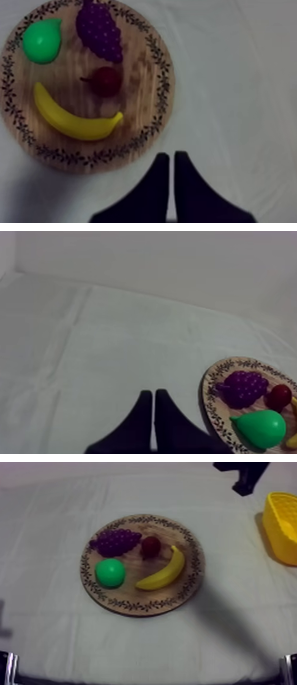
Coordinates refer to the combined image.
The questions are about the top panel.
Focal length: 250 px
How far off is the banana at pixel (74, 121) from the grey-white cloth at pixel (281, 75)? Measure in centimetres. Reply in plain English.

Just about 44.9 centimeters.

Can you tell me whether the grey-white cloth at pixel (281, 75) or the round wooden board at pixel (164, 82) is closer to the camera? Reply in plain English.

the round wooden board

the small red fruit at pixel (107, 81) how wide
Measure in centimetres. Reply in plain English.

That'd be about 5.0 centimeters.

